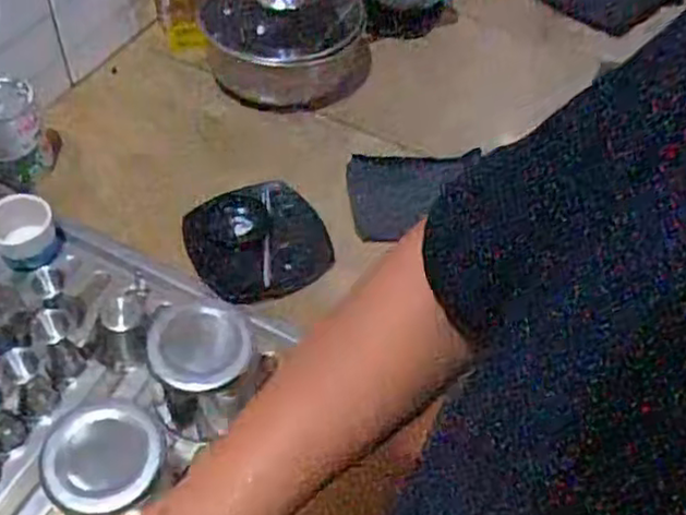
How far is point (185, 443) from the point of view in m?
0.689

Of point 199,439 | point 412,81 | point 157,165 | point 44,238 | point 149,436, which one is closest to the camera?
point 149,436

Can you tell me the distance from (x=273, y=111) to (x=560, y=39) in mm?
494

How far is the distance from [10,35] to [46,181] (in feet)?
0.647

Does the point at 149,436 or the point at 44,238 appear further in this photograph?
the point at 44,238

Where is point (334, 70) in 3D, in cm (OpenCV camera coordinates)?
(-1.2, -24.3, 97.4)

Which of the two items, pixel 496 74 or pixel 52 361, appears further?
pixel 496 74

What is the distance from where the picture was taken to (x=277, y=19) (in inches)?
39.21

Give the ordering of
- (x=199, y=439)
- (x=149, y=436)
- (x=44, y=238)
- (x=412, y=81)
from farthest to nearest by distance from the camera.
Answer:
(x=412, y=81), (x=44, y=238), (x=199, y=439), (x=149, y=436)

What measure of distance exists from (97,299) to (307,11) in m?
0.484

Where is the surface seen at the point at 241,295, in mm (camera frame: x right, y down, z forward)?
(-107, 40, 790)

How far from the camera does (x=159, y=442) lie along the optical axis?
1.950ft

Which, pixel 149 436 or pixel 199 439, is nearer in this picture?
pixel 149 436

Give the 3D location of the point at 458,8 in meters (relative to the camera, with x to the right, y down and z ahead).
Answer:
(0.175, -0.379, 1.146)

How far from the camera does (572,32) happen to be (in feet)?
3.883

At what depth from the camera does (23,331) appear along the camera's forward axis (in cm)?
71.6

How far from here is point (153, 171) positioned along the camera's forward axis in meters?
0.940

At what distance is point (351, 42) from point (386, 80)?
0.245ft

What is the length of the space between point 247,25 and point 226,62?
119 mm

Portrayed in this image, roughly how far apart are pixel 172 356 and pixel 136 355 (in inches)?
6.06

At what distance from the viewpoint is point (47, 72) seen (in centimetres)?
102.1

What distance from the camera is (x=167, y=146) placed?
3.111 feet

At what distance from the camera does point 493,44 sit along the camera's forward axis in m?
1.151
